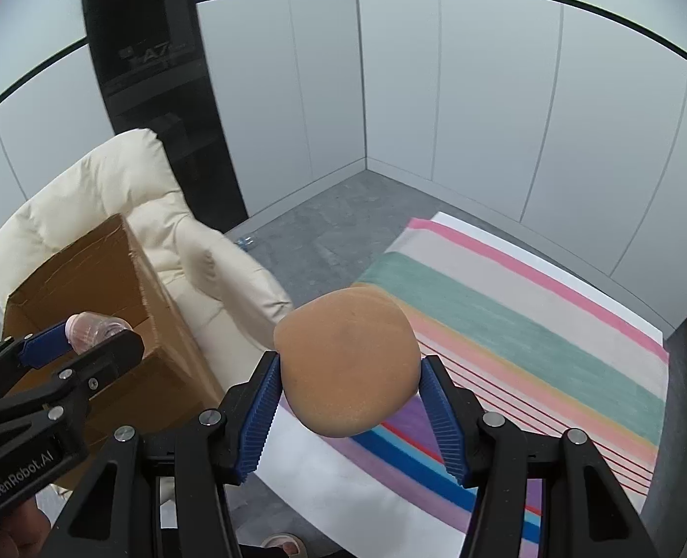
Is the striped multicoloured rug at (518, 330) more than 0.5 metres from where the picture was taken? Answer yes or no.
no
Which is farther from the spot the photo was taken from, pixel (422, 488) or the rounded tan makeup sponge at (347, 359)?
pixel (422, 488)
Is pixel (471, 44) further back in the scene than pixel (162, 405)? Answer yes or no.
yes
Now find how far the striped multicoloured rug at (518, 330) is from the rounded tan makeup sponge at (347, 359). (Unit: metres)
about 0.372 metres
